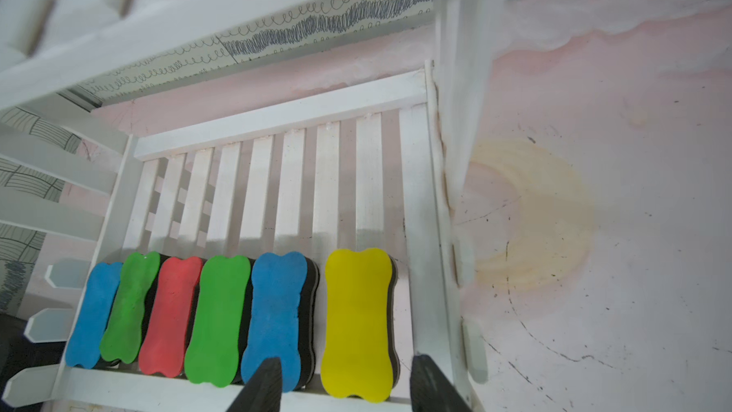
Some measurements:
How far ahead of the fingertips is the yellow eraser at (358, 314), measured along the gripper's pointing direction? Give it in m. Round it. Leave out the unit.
0.05
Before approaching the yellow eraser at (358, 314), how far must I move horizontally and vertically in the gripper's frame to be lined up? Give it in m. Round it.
right: 0.01 / down: 0.02
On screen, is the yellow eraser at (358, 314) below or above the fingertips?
above
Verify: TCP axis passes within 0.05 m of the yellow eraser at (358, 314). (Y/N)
Y
